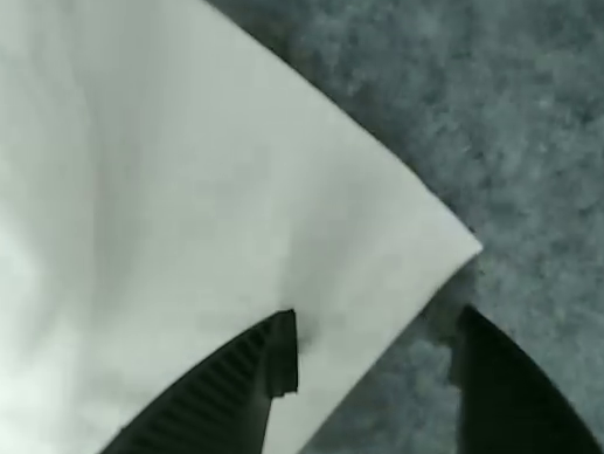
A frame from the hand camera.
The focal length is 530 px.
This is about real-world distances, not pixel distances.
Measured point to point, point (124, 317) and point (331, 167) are 2.4 inches apart.
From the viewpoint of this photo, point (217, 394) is 4.0 inches away.
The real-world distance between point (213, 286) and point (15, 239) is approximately 1.9 inches.
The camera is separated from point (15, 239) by 5.1 inches.
